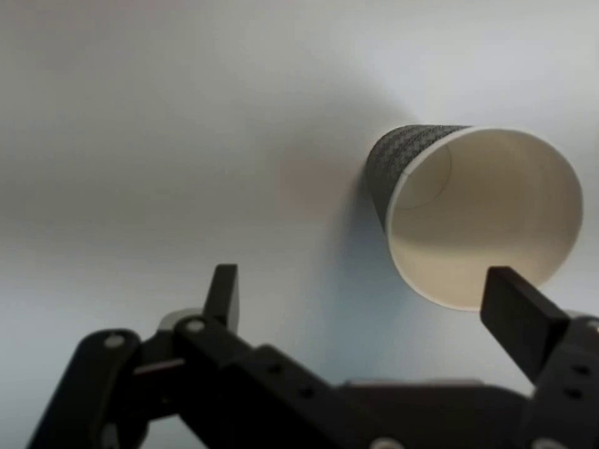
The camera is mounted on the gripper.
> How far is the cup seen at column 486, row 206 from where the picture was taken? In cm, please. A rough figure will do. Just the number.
28
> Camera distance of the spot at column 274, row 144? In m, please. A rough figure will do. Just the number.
0.33
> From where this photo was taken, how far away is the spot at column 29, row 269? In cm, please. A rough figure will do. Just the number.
35
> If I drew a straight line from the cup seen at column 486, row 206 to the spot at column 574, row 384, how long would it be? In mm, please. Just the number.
207
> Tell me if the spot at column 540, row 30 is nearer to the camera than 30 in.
yes
